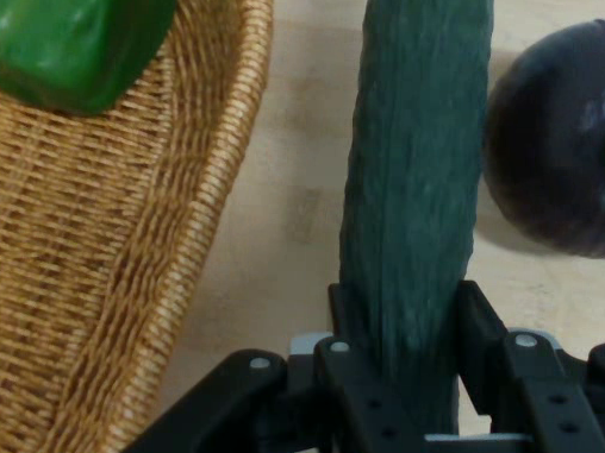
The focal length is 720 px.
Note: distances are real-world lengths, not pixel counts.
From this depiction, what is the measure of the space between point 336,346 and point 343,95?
17.8cm

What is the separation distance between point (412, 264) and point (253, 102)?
0.077m

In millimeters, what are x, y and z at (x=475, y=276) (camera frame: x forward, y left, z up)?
(282, -67, -20)

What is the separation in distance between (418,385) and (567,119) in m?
0.103

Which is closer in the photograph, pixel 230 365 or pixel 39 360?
pixel 230 365

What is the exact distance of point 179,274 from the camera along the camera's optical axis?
20.8cm

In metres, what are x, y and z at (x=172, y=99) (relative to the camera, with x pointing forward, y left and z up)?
(0.301, 0.054, 0.053)

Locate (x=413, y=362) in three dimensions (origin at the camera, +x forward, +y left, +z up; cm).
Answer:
(18.3, -2.8, -3.5)

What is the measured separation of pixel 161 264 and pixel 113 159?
5.2cm

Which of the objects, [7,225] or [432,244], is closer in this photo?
[432,244]

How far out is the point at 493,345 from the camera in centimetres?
15.6

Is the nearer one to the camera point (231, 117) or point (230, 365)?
point (230, 365)

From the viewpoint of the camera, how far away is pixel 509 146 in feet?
0.806

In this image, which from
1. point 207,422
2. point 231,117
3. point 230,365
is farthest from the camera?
point 231,117

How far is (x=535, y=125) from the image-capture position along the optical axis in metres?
0.237

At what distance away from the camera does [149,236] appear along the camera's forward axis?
282 mm

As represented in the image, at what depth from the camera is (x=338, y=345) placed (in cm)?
14.6

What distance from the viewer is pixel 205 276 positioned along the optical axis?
0.284 m

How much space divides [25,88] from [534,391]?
220mm

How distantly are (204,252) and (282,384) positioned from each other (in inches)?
3.06

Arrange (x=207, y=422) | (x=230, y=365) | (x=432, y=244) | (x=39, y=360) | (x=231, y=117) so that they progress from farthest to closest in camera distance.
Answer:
(x=39, y=360)
(x=231, y=117)
(x=432, y=244)
(x=230, y=365)
(x=207, y=422)

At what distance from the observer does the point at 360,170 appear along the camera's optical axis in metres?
0.193

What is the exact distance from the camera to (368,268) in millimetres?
187
